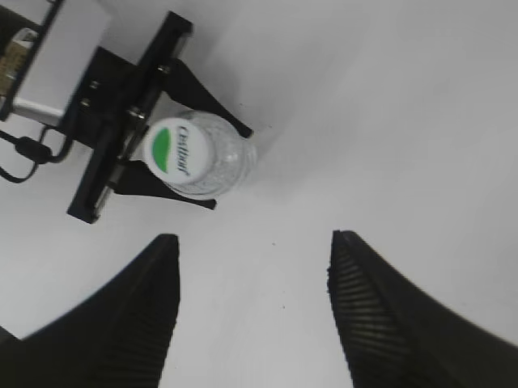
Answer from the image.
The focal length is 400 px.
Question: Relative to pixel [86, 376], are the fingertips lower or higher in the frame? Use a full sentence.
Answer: In the frame, the fingertips appear higher than pixel [86, 376].

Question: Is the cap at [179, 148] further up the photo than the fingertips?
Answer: Yes.

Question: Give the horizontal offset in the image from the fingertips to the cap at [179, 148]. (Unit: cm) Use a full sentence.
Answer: Compared with the fingertips, the cap at [179, 148] sits off to the side by 3.5 centimeters to the left.

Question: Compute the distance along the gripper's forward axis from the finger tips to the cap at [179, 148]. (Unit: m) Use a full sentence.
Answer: Counting only the direction the gripper points, the cap at [179, 148] is ahead of the jaw tips by 0.076 meters.

